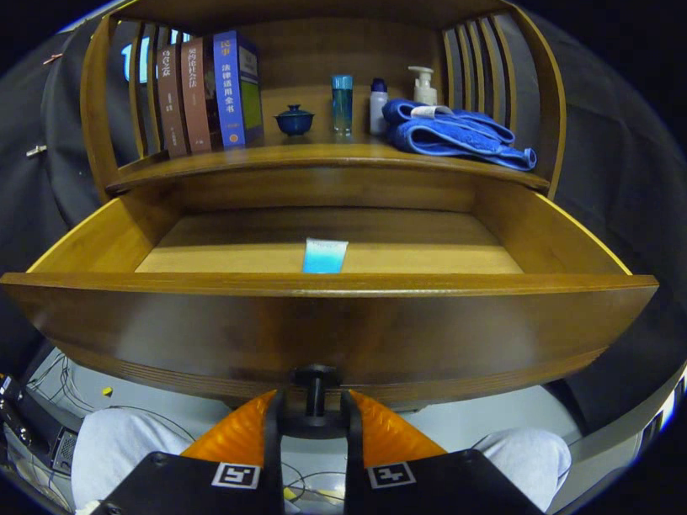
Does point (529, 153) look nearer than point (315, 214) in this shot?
Yes

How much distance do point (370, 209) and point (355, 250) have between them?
0.388 ft

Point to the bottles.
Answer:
(377, 108)

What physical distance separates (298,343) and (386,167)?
20.3 cm

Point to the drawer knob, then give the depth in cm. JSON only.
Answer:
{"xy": [315, 385], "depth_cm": 11.5}

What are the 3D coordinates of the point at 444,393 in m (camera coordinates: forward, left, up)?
(0.132, -0.060, -0.086)

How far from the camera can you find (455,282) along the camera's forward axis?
10.5cm

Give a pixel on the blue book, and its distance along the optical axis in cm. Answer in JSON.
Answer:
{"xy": [230, 87], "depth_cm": 31.9}

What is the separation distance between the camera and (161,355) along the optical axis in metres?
0.120

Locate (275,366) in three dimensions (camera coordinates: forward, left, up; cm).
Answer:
(12.3, 3.3, -6.1)

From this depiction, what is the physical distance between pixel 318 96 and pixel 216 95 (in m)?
0.243

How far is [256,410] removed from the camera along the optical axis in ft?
0.325

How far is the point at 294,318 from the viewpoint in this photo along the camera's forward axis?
10.5 centimetres

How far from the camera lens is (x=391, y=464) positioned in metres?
0.059

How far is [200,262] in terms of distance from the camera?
0.287 metres

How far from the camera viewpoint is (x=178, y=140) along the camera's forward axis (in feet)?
1.114

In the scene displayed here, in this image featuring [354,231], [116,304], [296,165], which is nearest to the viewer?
[116,304]

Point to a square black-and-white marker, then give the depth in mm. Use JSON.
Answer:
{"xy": [236, 475], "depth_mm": 49}

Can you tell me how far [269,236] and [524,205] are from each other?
31.6 centimetres

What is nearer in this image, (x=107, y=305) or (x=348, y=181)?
(x=107, y=305)

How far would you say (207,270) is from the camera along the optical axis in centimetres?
27.4

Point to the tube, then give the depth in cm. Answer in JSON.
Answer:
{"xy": [325, 256], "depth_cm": 28.6}
